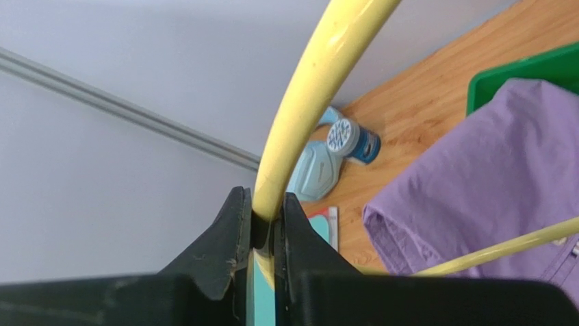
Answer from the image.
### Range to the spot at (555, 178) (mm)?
477 mm or so.

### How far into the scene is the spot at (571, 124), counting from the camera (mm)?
About 482 mm.

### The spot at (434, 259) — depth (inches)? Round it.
Looks like 18 in.

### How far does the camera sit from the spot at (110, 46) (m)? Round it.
The depth is 0.78 m.

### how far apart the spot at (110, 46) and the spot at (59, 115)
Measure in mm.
197 mm

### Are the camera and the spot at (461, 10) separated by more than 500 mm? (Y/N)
Y

